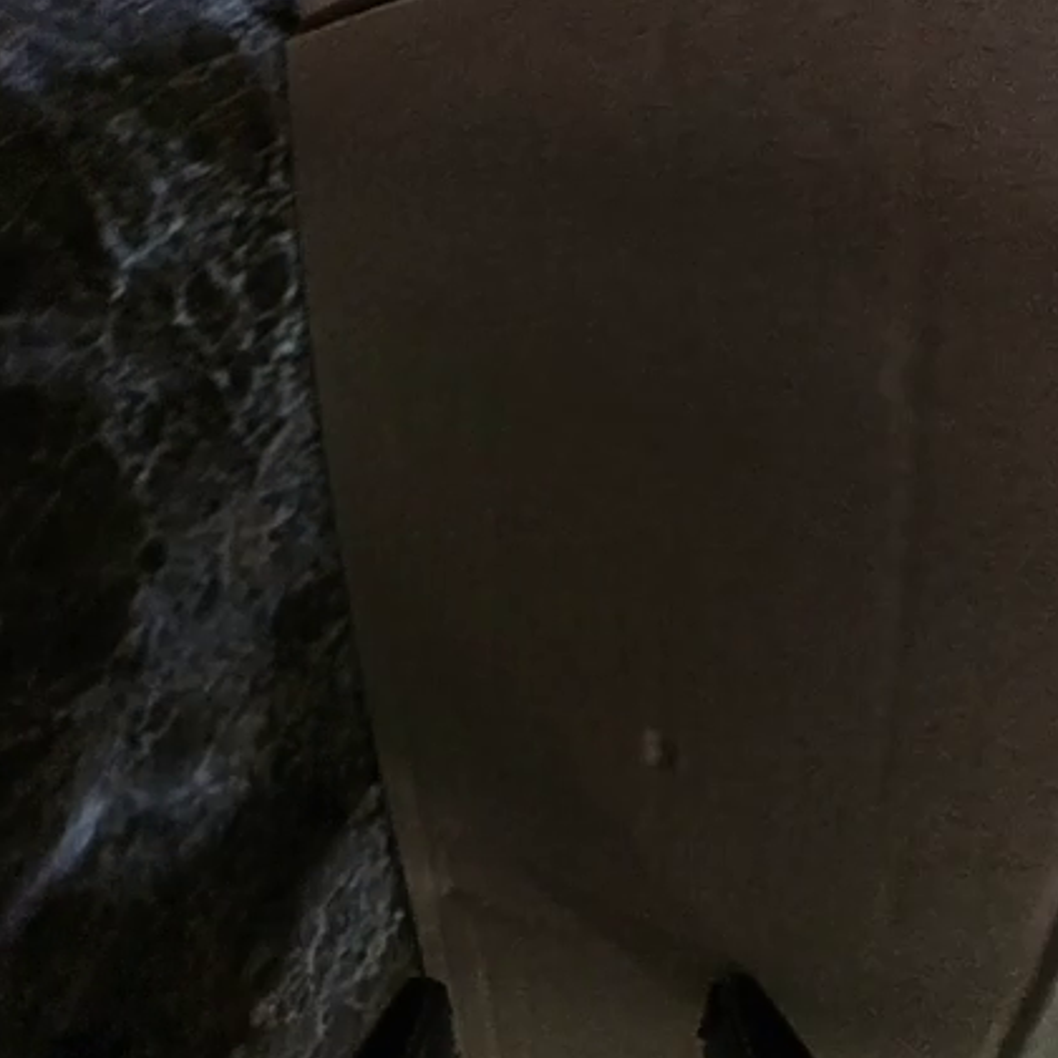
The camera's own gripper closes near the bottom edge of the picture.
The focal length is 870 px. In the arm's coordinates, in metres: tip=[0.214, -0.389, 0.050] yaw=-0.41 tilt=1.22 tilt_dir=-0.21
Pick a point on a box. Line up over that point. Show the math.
Box: pixel (857, 371)
Where the gripper would land: (591, 1015)
Offset right in the image ≈ -0.003 m
Offset up in the image ≈ 0.073 m
Image right, in the arm's axes = (cos(yaw), sin(yaw)) = (cos(-0.41), sin(-0.41)) = (0.917, -0.399)
Image up, in the arm's axes = (-sin(yaw), cos(yaw)) = (0.399, 0.917)
Move = offset right · image right + offset up · image up = -0.003 · (0.917, -0.399) + 0.073 · (0.399, 0.917) = (0.026, 0.068) m
Target = tip + move = (0.214, -0.389) + (0.026, 0.068) = (0.240, -0.321) m
Distance to move = √(0.026² + 0.068²) = 0.073 m
Lined up to begin with (within 0.02 m)? 0.073 ≥ 0.02, so no
